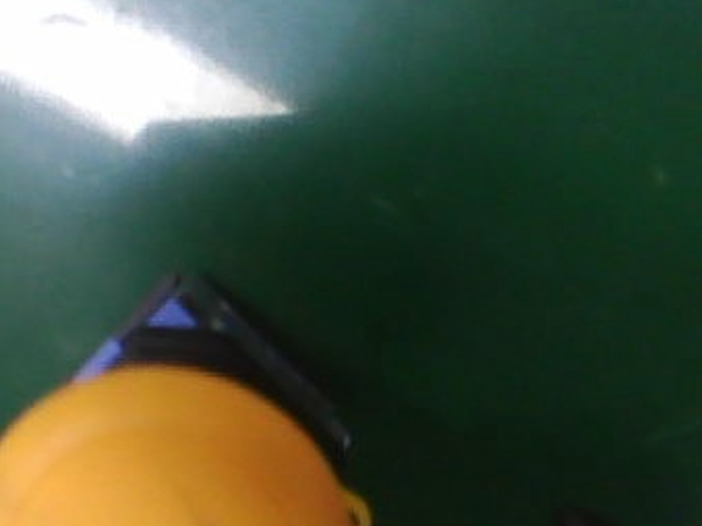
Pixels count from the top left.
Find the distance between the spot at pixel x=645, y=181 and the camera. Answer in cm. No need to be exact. 17
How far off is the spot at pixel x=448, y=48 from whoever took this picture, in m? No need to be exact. 0.17
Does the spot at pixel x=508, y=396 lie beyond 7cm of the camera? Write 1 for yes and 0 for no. 1
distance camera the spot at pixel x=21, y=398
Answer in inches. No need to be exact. 7
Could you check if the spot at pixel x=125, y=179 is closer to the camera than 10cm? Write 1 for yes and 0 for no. 0
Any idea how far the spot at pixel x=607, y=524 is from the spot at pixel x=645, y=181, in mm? 75
